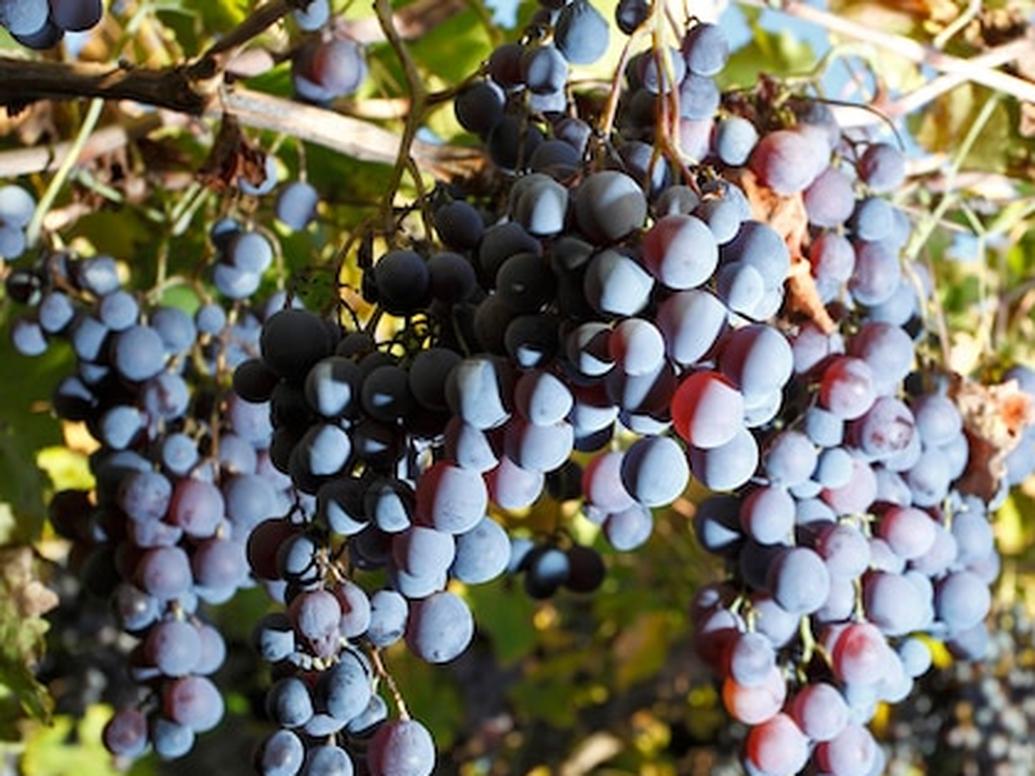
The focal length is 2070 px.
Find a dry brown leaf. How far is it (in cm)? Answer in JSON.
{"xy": [794, 240], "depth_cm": 53.6}
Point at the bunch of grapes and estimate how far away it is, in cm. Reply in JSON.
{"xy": [1016, 715], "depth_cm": 129.9}
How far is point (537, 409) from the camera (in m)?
0.480
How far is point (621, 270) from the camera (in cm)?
47.3
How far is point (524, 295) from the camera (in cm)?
48.7
